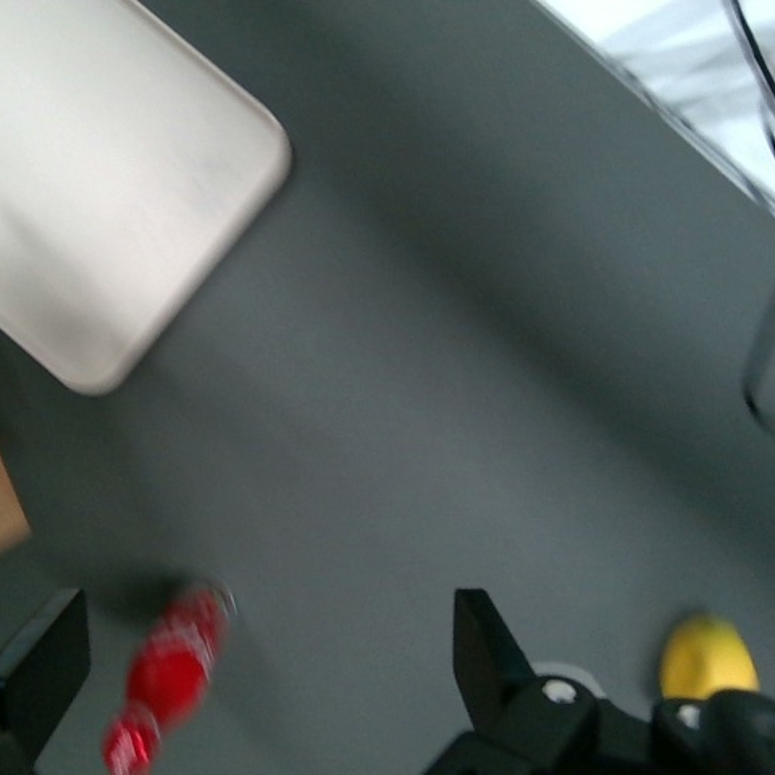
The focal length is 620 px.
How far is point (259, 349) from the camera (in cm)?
50.8
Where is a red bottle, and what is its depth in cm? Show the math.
Pixel: (171, 669)
Edge pixels: (130, 667), (203, 694)
Span in the image = sqrt((203 - 130)^2 + (694 - 667)^2) = 78 px
True span ≈ 5.2 cm
Distance = focal length * true span / span in the image = 620 * 5.2 / 78 = 41.3 cm
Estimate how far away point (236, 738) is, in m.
0.54
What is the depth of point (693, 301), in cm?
48.1
